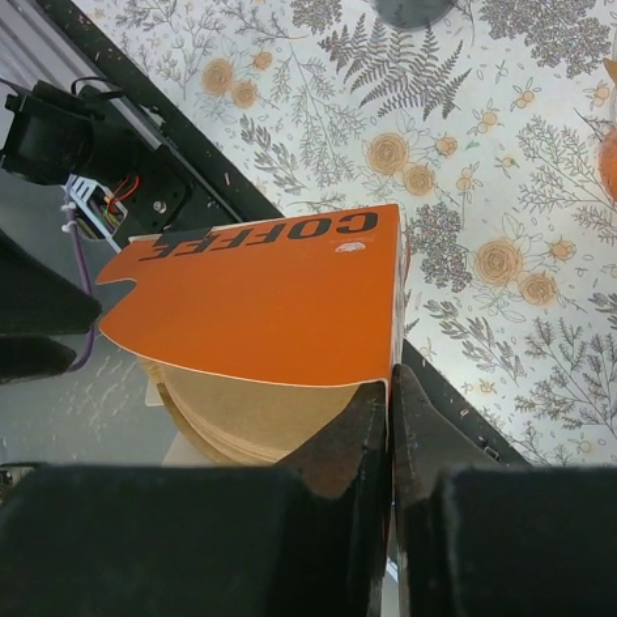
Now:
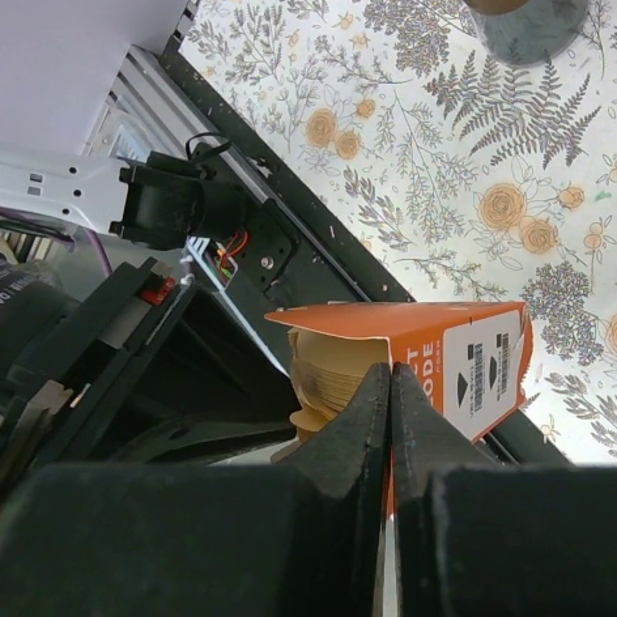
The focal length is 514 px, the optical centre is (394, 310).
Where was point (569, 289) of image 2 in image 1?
[444, 226]
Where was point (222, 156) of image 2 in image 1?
[112, 102]
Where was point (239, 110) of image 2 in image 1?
[131, 55]
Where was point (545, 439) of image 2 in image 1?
[424, 361]
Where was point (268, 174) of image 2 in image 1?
[161, 122]
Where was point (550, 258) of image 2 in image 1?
[429, 199]
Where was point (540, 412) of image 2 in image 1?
[419, 336]
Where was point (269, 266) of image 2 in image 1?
[162, 210]
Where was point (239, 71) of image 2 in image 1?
[132, 16]
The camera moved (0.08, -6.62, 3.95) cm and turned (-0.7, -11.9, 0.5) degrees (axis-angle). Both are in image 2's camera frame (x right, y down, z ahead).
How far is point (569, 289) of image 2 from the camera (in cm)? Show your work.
In image 1: (444, 226)
Lens distortion: small
With the camera's turn undone = (444, 226) rotated by (0.7, 11.9, -0.5) degrees = (555, 215)
Shift in y = 215 - 289 = -74 px
Pixels from centre = 215 - 310 = -95 px
Depth = (focal length · move down - pixels from centre · move ahead) / shift = (514 · (-6.62) - (-95) · 3.95) / (-74) = (-3402.68 - (-375.25)) / (-74) = -3027.43 / (-74) = 40.9 cm
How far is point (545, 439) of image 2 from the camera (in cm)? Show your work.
In image 1: (424, 361)
Lens distortion: small
With the camera's turn undone = (424, 361) rotated by (0.7, 11.9, -0.5) degrees = (534, 356)
Shift in y = 356 - 439 = -83 px
Pixels from centre = 356 - 310 = 46 px
Depth = (focal length · move down - pixels from centre · move ahead) / shift = (514 · (-6.62) - 46 · 3.95) / (-83) = (-3402.68 - 181.7) / (-83) = -3584.38 / (-83) = 43.2 cm
